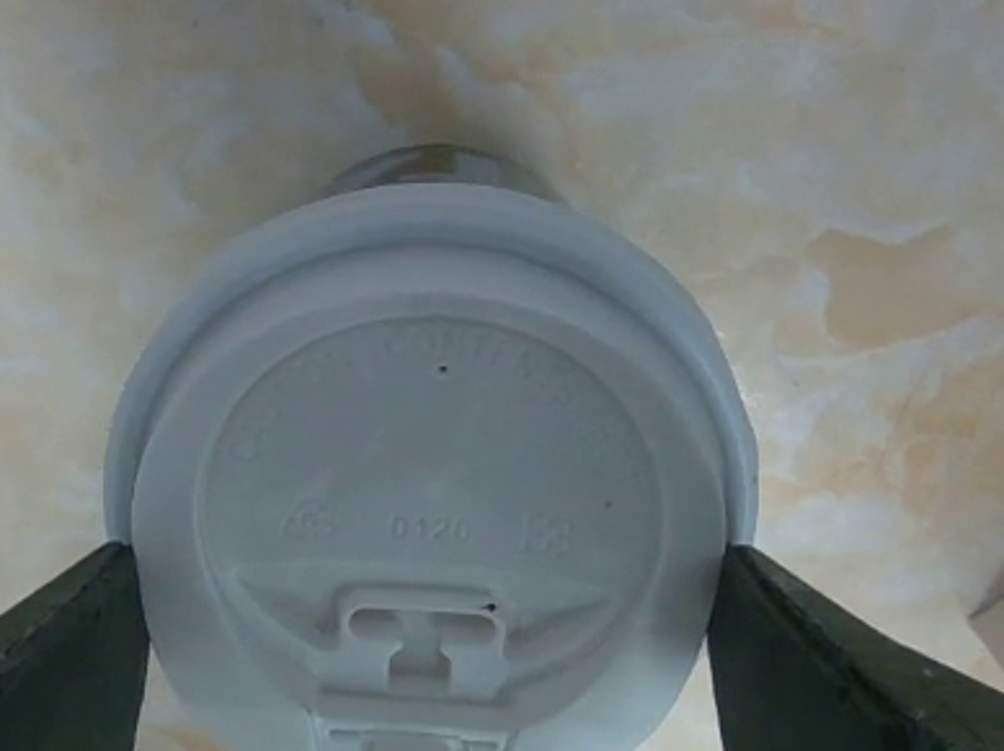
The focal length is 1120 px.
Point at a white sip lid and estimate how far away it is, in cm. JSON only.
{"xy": [429, 455], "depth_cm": 13.6}
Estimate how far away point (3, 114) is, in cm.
22.2
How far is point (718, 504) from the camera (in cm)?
13.7
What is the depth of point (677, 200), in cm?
23.5
